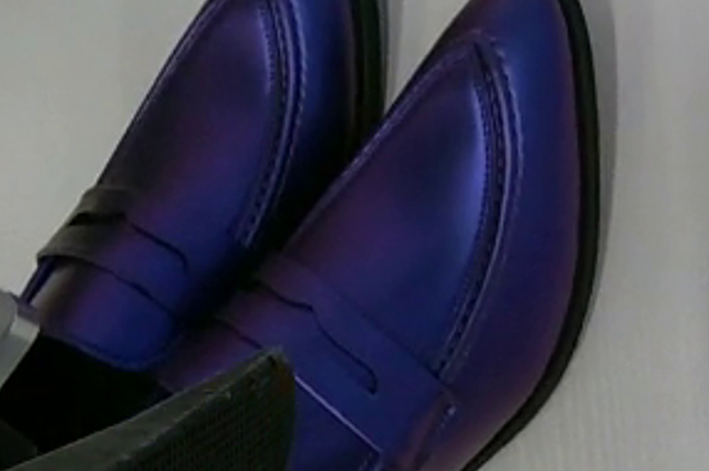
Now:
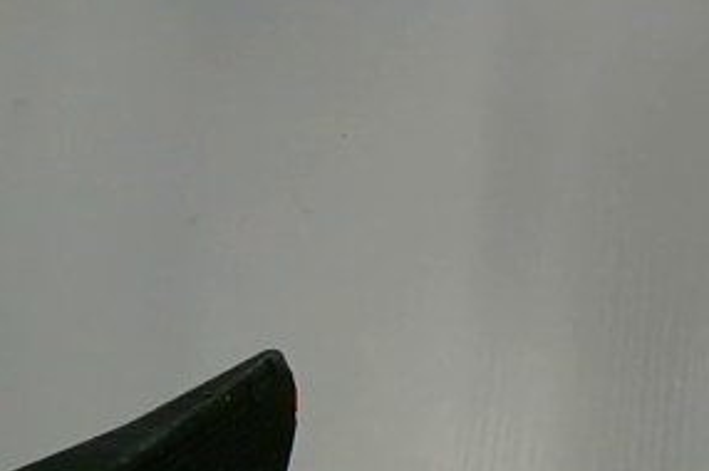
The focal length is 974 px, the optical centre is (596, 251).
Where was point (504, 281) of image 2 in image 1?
hidden
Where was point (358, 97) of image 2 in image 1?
hidden
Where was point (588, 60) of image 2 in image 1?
hidden
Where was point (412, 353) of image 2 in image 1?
hidden
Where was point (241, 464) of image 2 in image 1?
on the gripper
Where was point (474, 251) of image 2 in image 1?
hidden
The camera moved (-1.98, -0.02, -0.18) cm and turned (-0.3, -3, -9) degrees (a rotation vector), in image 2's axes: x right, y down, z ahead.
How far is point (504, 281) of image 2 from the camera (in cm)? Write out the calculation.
Match in image 1: hidden, so can't triangulate
Estimated depth ≈ 39.2 cm
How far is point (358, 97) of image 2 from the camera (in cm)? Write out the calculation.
Match in image 1: hidden, so can't triangulate
Estimated depth ≈ 42.4 cm
